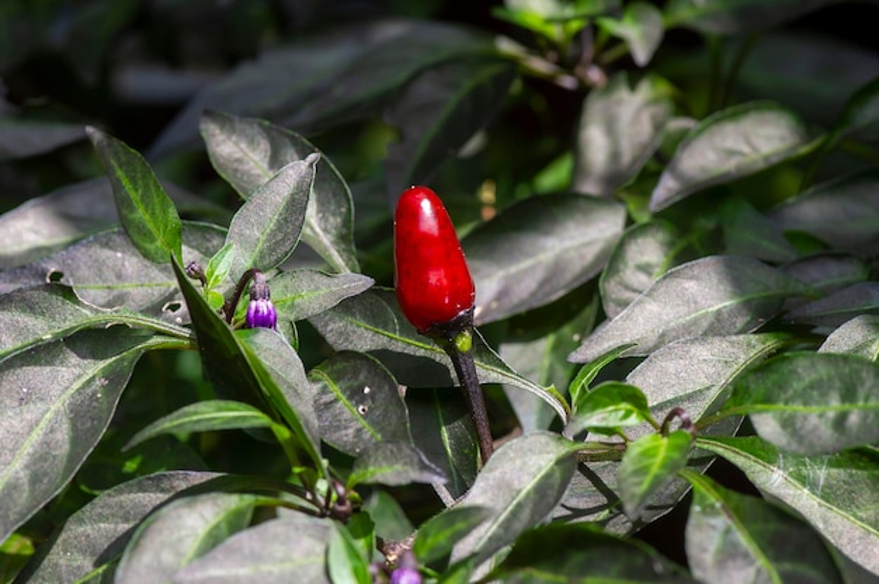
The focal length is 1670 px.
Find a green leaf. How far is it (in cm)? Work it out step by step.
Pixel: (413, 347)
Endpoints: (320, 313), (565, 403)
Size in the image = sqrt((565 - 320)^2 + (403 - 313)^2) = 261 px
Physical size: about 4.7 cm
Depth = focal length * physical size / size in the image = 1670 * 4.7 / 261 = 30.1 cm
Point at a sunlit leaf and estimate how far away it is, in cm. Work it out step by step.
Pixel: (695, 306)
Endpoints: (569, 357), (796, 281)
Size in the image = sqrt((796 - 569)^2 + (357 - 281)^2) = 239 px
Physical size: about 4.5 cm
Depth = focal length * physical size / size in the image = 1670 * 4.5 / 239 = 31.4 cm
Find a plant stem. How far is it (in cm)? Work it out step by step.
Pixel: (472, 396)
Endpoints: (455, 343), (490, 455)
Size in the image = sqrt((490 - 455)^2 + (455 - 343)^2) = 117 px
Physical size: about 2.0 cm
Depth = focal length * physical size / size in the image = 1670 * 2.0 / 117 = 28.5 cm
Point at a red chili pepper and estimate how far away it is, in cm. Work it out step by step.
Pixel: (428, 261)
Endpoints: (414, 187), (441, 326)
Size in the image = sqrt((441 - 414)^2 + (326 - 187)^2) = 142 px
Physical size: about 2.4 cm
Depth = focal length * physical size / size in the image = 1670 * 2.4 / 142 = 28.2 cm
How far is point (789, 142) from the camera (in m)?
0.380
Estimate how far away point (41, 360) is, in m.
0.278
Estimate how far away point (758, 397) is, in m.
0.260
